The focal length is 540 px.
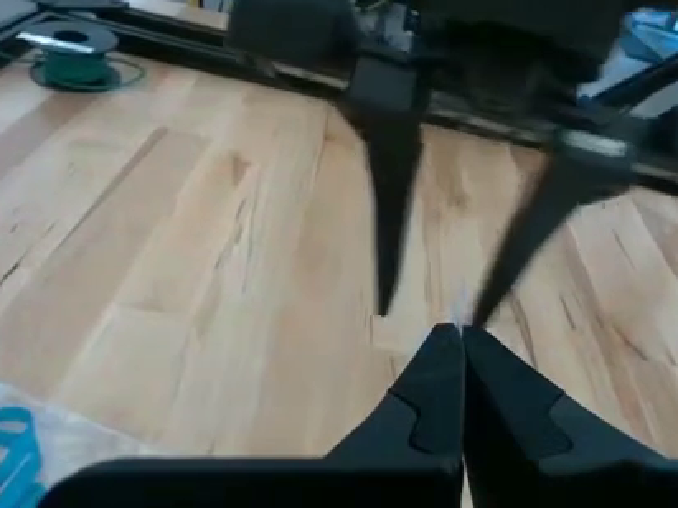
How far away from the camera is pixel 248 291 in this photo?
0.325 meters

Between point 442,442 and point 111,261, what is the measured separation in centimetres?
30.2

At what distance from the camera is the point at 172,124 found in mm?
459

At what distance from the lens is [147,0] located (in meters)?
0.644

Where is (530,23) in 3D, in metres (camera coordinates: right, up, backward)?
(0.052, 0.062, -0.139)

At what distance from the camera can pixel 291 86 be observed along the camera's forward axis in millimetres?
546

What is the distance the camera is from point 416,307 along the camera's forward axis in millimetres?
336

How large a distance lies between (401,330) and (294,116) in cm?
27.0

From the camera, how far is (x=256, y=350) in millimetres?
291

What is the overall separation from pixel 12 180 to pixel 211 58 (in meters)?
0.242

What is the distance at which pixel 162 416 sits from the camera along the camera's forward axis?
0.254m

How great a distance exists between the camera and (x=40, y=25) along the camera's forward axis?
1.588ft

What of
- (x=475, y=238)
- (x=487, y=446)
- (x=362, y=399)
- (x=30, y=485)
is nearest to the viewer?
(x=487, y=446)

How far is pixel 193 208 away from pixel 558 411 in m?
0.340

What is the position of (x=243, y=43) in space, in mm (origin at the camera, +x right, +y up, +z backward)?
(-31, 70, -183)

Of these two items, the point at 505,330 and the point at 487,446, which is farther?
the point at 505,330

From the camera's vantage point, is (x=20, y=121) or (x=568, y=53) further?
(x=20, y=121)

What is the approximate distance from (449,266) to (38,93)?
355 mm

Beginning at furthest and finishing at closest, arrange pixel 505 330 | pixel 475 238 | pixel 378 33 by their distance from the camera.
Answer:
pixel 475 238 > pixel 505 330 > pixel 378 33

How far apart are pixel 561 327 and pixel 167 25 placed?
486 millimetres

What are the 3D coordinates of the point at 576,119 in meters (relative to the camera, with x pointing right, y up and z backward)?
(0.077, 0.044, -0.165)

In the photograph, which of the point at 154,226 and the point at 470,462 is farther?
the point at 154,226

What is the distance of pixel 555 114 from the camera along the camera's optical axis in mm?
165
